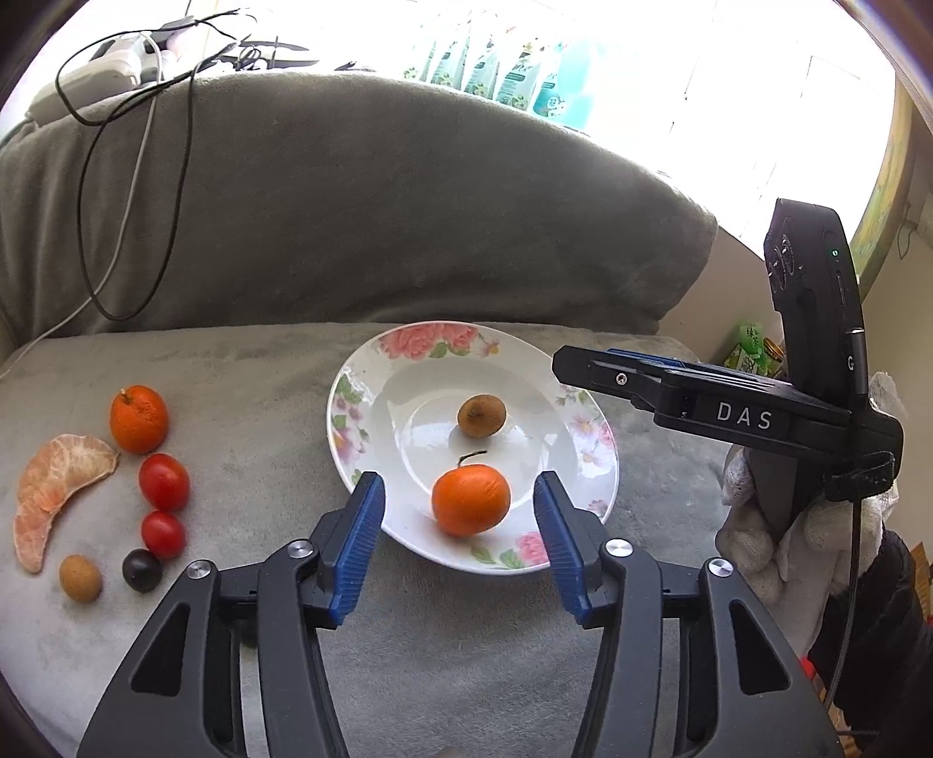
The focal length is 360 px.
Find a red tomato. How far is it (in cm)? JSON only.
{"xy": [163, 477], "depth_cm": 12.9}
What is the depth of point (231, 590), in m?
0.061
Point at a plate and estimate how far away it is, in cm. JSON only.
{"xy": [396, 398], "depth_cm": 22.4}
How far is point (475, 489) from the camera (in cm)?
16.3
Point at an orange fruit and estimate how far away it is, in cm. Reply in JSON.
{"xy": [471, 498], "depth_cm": 16.1}
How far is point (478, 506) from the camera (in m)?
0.160
